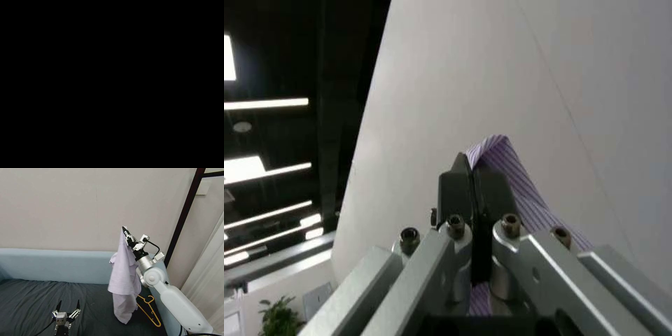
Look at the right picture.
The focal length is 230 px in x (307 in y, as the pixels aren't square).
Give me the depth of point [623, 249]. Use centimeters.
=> 41.8
